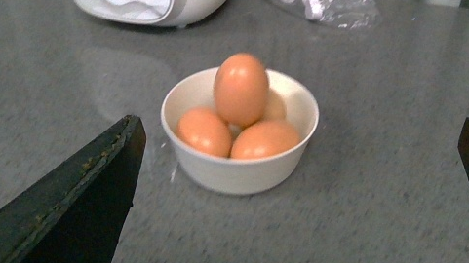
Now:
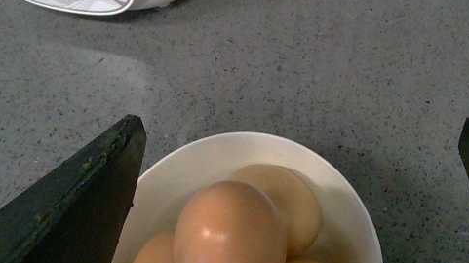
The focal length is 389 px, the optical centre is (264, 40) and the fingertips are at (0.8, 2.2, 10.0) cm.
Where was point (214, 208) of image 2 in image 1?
[238, 61]
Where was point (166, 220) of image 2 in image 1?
[193, 107]
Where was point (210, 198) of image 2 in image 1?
[235, 58]
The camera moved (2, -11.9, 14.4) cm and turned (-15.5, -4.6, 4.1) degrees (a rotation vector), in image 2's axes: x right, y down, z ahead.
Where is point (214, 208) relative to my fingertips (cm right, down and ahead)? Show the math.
In image 1: (238, 61)
Lens distortion: small
Without the rotation = (238, 61) rotated by (15.5, 4.6, -4.1) degrees = (267, -45)
Disparity in y = -45 − 208 = -253 px
Pixels from centre = -45 − 40 = -85 px
Depth = (focal length × move down − pixels from centre × move ahead) / disparity = (389 × (-11.9) − (-85) × 14.4) / (-253) = (-4629.1 − (-1224)) / (-253) = -3405.1 / (-253) = 13.5 cm
Right of the camera = (x − centre x) × depth / focal length = (214 − 264) × 13.5 / 389 = -1.7 cm
Down from the camera = (y − centre y) × depth / focal length = (208 − 40) × 13.5 / 389 = 5.8 cm
From the fingertips = (right, down, depth) − fingertips = (-1.7, 5.8, 13.5) − (0.8, 2.2, 10.0) = (-2.5, 3.6, 3.5) cm
Between the fingers? no
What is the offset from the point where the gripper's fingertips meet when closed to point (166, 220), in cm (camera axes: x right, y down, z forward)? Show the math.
In image 1: (193, 107)
Lens distortion: small
Without the rotation = (193, 107) rotated by (15.5, 4.6, -4.1) degrees = (227, 5)
Disparity in y = 5 − 220 = -215 px
Pixels from centre = 5 − 40 = -35 px
Depth = (focal length × move down − pixels from centre × move ahead) / disparity = (389 × (-11.9) − (-35) × 14.4) / (-215) = (-4629.1 − (-504)) / (-215) = -4125.1 / (-215) = 19.2 cm
Right of the camera = (x − centre x) × depth / focal length = (166 − 264) × 19.2 / 389 = -4.8 cm
Down from the camera = (y − centre y) × depth / focal length = (220 − 40) × 19.2 / 389 = 8.9 cm
From the fingertips = (right, down, depth) − fingertips = (-4.8, 8.9, 19.2) − (0.8, 2.2, 10.0) = (-5.6, 6.7, 9.2) cm
Between the fingers? no
